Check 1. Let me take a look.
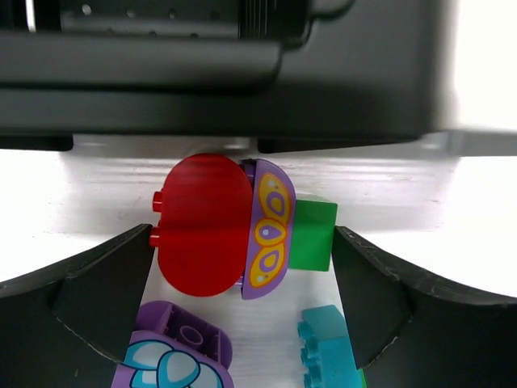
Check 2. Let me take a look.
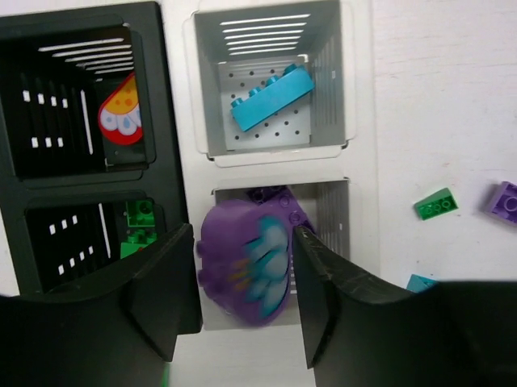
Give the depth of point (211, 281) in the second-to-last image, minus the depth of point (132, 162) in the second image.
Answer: -137 mm.
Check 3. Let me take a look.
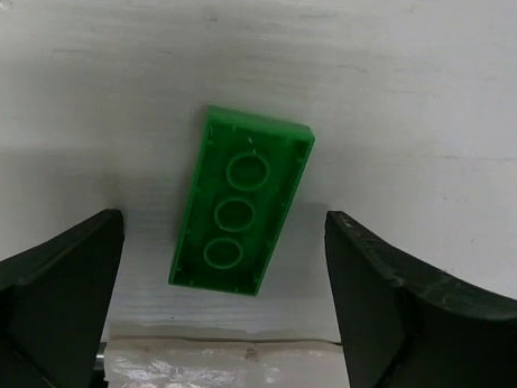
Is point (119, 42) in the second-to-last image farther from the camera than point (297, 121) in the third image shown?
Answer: Yes.
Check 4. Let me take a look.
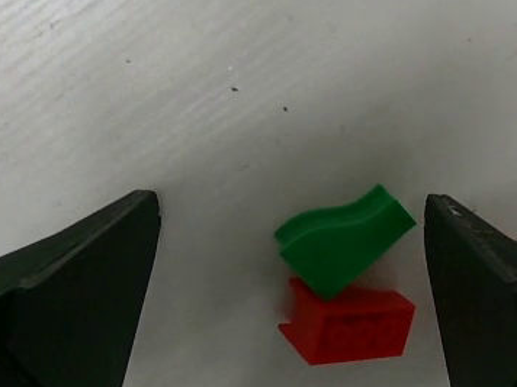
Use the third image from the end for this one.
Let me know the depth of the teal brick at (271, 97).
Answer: Approx. 238 mm.
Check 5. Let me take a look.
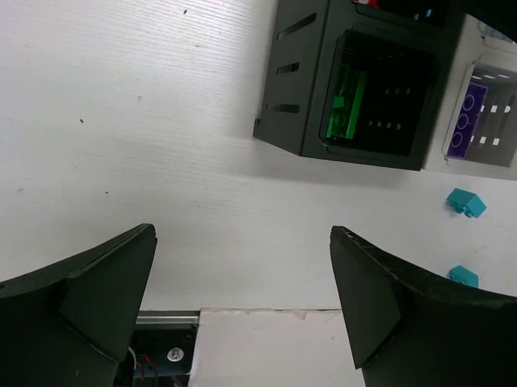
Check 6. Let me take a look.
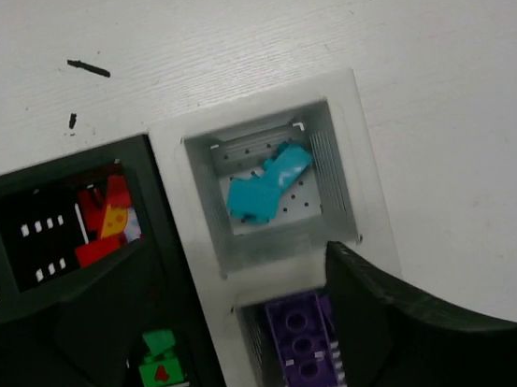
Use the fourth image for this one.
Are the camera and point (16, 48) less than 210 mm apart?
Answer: Yes.
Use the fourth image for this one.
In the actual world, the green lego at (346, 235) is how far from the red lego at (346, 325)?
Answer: Approx. 25 mm.
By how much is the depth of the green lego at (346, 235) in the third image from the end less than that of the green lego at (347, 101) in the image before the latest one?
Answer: 158 mm.
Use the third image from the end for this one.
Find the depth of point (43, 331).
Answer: Approx. 95 mm.
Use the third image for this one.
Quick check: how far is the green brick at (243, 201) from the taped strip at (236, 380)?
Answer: Approx. 100 mm.
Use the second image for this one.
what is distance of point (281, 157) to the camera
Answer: Approx. 171 mm.
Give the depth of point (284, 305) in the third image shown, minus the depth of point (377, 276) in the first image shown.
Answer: 88 mm.
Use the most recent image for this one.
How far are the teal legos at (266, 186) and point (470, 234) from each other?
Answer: Approx. 193 mm.
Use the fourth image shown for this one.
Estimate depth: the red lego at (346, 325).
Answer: Approx. 153 mm.
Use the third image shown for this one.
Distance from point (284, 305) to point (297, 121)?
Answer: Approx. 81 mm.
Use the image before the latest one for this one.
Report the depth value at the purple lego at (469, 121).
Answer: Approx. 279 mm.
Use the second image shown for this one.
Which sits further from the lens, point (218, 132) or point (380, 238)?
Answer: Point (380, 238).
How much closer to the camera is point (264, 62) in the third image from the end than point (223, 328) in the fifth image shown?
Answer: 250 mm.
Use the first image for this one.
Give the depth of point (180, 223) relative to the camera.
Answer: Approx. 135 mm.
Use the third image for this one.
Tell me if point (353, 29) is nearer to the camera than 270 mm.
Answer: Yes.
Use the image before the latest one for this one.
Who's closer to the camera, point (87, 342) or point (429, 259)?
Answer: Point (87, 342).
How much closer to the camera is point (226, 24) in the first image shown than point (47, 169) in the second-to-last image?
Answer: 166 mm.
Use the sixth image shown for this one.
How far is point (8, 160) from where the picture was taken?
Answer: Approx. 318 mm.
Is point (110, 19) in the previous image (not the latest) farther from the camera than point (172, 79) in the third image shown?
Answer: Yes.
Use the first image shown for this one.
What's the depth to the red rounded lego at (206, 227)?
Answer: Approx. 136 mm.
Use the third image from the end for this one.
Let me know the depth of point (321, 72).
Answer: Approx. 149 mm.
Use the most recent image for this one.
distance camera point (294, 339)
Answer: Approx. 215 mm.
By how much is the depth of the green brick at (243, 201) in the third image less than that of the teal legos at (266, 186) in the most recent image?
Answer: 122 mm.
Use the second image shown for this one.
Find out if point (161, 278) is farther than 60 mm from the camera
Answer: Yes.
